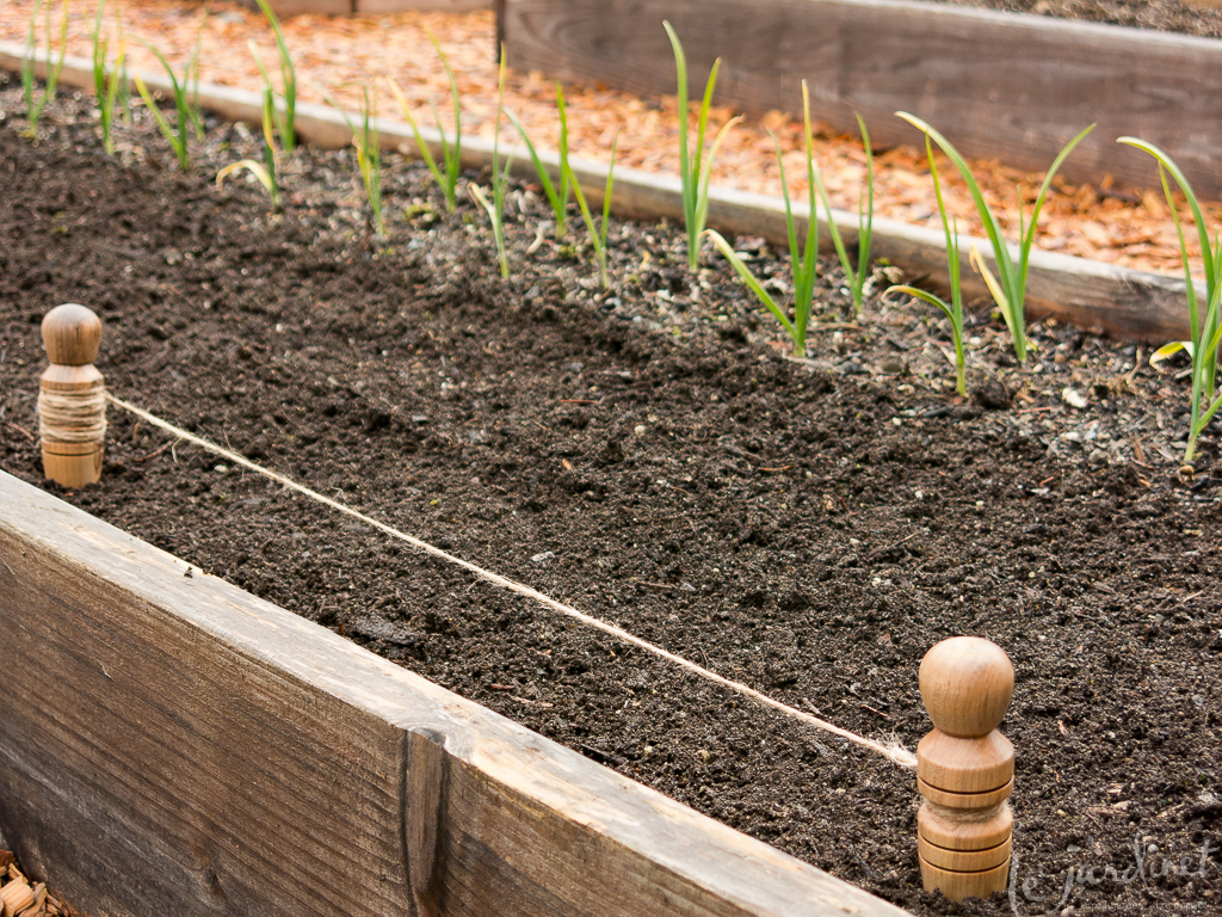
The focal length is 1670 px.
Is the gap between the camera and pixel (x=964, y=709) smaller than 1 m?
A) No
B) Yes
B) Yes
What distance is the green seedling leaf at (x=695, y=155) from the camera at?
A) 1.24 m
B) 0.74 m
A) 1.24 m
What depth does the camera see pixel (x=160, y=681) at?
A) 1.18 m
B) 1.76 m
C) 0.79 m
C) 0.79 m
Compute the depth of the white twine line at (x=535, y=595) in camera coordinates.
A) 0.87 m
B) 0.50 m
A) 0.87 m
